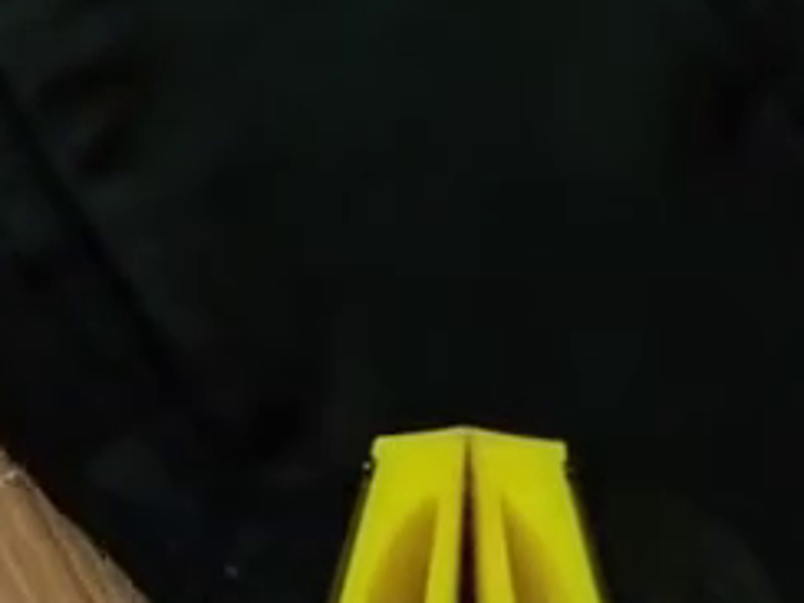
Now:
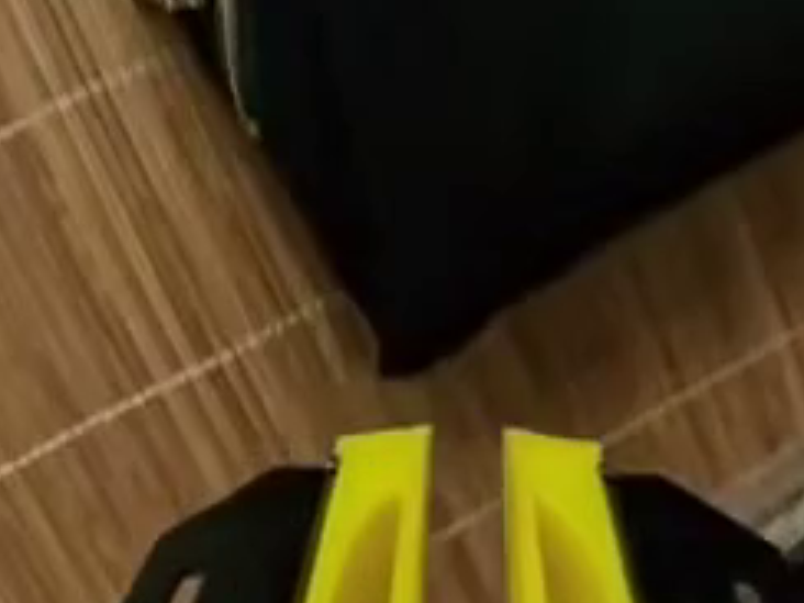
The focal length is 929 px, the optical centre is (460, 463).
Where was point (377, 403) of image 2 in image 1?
out of view
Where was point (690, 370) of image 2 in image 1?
out of view
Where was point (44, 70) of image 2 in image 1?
out of view
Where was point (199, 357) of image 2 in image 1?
out of view
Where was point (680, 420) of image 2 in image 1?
out of view
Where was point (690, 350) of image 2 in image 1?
out of view
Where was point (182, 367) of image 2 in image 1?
out of view
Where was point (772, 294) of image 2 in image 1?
out of view
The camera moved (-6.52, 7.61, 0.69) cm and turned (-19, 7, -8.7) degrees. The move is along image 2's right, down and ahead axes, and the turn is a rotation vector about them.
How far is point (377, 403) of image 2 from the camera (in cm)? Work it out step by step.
Same point in image 1: out of view, so can't triangulate
Depth ≈ 21.2 cm
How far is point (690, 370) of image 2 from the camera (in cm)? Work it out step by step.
Same point in image 1: out of view, so can't triangulate
Depth ≈ 24.0 cm
